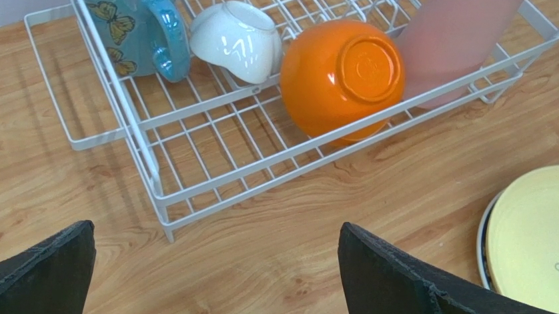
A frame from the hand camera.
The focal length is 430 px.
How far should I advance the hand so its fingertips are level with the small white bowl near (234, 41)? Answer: Roughly 26.3 centimetres.
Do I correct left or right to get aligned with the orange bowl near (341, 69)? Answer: Right, judging by the image.
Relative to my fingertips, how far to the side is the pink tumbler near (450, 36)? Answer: Maybe 19.5 centimetres right.
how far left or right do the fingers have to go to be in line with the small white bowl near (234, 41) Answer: Probably 1.3 centimetres right.
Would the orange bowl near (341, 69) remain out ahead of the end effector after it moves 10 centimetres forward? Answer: yes
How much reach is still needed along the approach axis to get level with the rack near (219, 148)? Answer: 23.7 centimetres or so.
